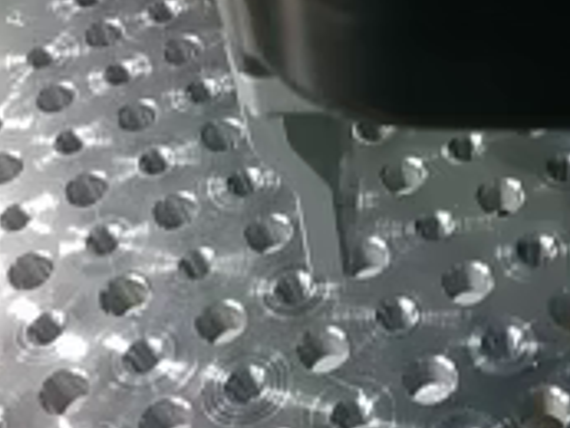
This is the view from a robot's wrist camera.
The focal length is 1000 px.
What's the distance from my viewpoint to the point at <301, 353>, in inches? A rough figure will do. Return JSON. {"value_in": 7}
Say the depth of the point at <248, 258>. (Unit: inches) A rough figure will do. Return JSON. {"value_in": 8}
What's the depth to the point at <228, 321>, in inches? A rough figure will do. Return JSON. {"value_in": 7}
ok so the point at <146, 189> and the point at <482, 380>, which one is further away from the camera in this shot
Return JSON. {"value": "point at <146, 189>"}
What's the spatial distance between the point at <113, 103> and the point at <248, 258>, in inches? A rough figure will do. Return JSON. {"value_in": 2}
Say the depth of the point at <113, 103>. (Unit: inches) A rough figure will do. Return JSON. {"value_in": 9}
What's the range from the camera to the point at <189, 386>, in inches? A rough figure will do. Return JSON. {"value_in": 7}
What's the as-the-crow-flies distance from the point at <146, 189> to the point at <482, 380>, in inches? A rough figure will do. Return JSON. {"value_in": 3}
